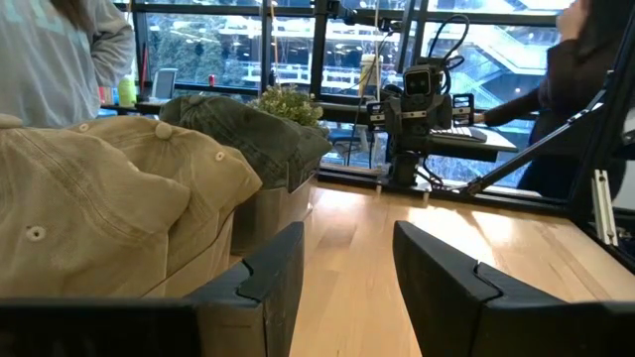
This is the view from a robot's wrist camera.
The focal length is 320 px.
Tell me how far it is between the point at (166, 138) and the tan hats at pixel (109, 207). 118 mm.
Tell me how far it is between the point at (278, 179) and the point at (543, 256). 441 mm.
Tell me how far it is between the point at (573, 242) and the point at (192, 34). 3951 mm.
Tell me how far it is between the point at (59, 173) and the point at (43, 292). 72 mm.
Give the depth of the tan hats at pixel (109, 207) relative to the camera. 205 mm.
